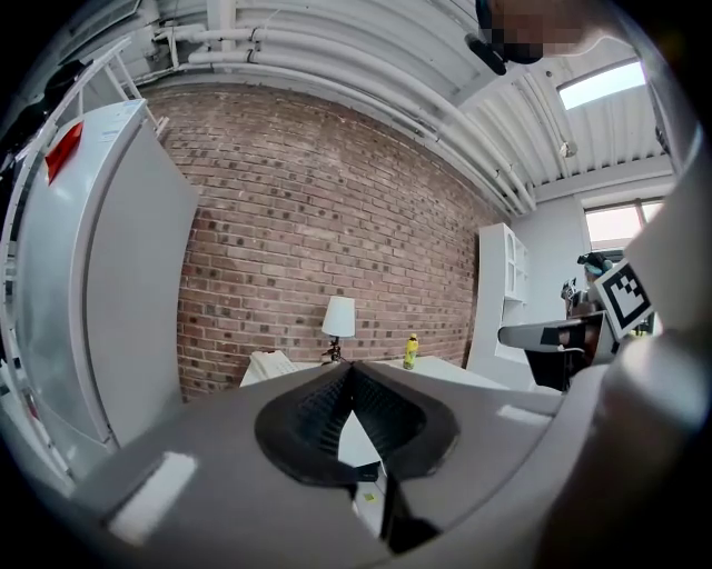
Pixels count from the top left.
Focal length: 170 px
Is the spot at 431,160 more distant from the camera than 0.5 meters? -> yes
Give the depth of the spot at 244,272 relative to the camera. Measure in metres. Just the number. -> 0.72
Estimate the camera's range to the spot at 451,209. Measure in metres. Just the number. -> 1.34
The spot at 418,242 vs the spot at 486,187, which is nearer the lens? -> spot at 418,242
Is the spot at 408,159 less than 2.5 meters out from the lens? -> yes
